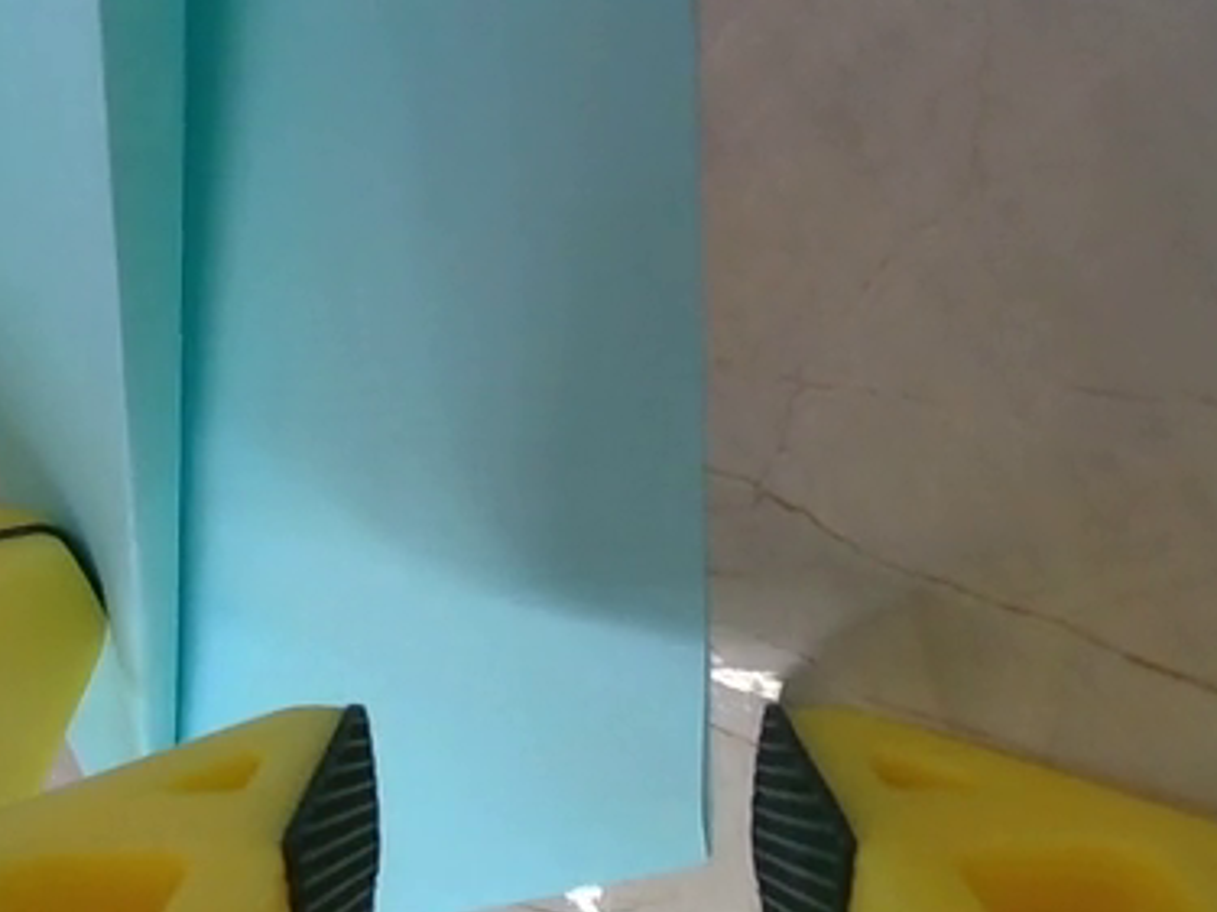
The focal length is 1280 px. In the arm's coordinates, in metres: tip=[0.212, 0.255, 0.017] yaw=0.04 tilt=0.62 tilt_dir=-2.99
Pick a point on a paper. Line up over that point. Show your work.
Paper: pixel (404, 264)
Going straight down, the gripper lands at: (631, 687)
Error right in the image ≈ -0.019 m
Error up in the image ≈ 0.032 m
Image right, in the arm's axes = (cos(yaw), sin(yaw)) = (cos(0.04), sin(0.04)) = (0.999, 0.040)
Image up, in the arm's axes = (-sin(yaw), cos(yaw)) = (-0.040, 0.999)
Move = error right × image right + error up × image up = -0.019 × (0.999, 0.040) + 0.032 × (-0.040, 0.999) = (-0.020, 0.031) m
Goal = tip + move = (0.212, 0.255) + (-0.020, 0.031) = (0.192, 0.286) m
Length of the move = √((-0.020)² + 0.031²) = 0.037 m
Already lined up (within 0.02 m)? 0.037 ≥ 0.02, so no
